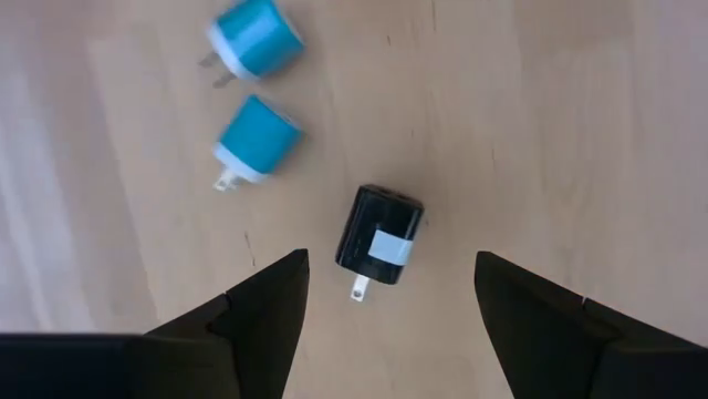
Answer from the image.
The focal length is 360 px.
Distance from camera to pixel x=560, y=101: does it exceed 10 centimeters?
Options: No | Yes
Yes
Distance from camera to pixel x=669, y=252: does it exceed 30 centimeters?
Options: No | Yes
No
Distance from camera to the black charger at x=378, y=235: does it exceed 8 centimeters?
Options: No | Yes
Yes
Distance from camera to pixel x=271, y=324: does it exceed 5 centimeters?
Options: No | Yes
Yes
